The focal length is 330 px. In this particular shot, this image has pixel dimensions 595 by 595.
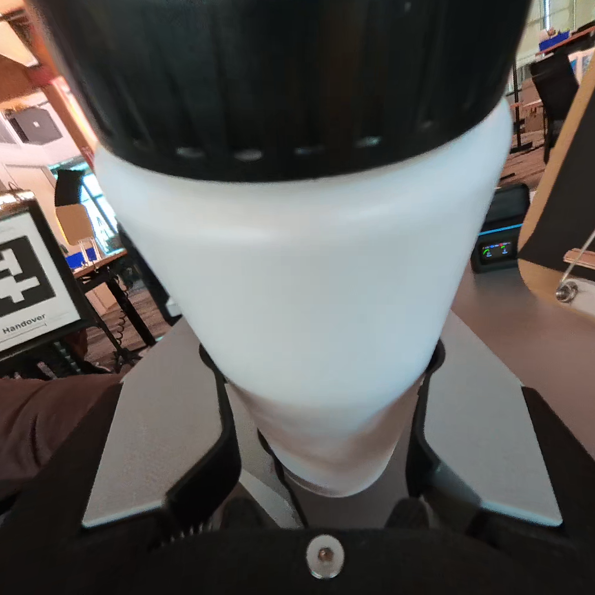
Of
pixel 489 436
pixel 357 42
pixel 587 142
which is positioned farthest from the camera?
pixel 587 142

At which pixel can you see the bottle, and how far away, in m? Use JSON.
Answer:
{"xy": [301, 277], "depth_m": 0.056}

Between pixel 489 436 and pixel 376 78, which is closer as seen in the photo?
pixel 376 78

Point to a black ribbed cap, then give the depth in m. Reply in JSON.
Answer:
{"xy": [271, 66], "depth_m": 0.042}

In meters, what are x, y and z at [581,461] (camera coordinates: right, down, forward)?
(0.059, 0.034, 0.061)

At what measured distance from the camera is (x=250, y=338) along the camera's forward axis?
71 millimetres

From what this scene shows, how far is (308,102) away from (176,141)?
19 millimetres

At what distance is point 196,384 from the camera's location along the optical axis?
0.088 metres

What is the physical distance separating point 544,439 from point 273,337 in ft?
0.210

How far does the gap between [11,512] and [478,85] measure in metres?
0.104

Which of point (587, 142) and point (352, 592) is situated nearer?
point (352, 592)

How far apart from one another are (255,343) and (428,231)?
0.041 meters

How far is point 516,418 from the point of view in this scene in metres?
0.071

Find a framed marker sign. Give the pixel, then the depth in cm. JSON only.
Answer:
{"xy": [4, 277], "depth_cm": 75.3}

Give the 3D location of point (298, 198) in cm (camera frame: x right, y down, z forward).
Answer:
(0.0, -1.4, 5.1)

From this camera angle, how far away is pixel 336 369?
0.076 metres

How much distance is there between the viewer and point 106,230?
5.181 m

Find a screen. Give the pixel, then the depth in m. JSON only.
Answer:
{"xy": [496, 248], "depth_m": 0.401}

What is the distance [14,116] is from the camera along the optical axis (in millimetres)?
5392

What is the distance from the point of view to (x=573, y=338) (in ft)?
0.846

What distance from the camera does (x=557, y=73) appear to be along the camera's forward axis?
6.388 ft
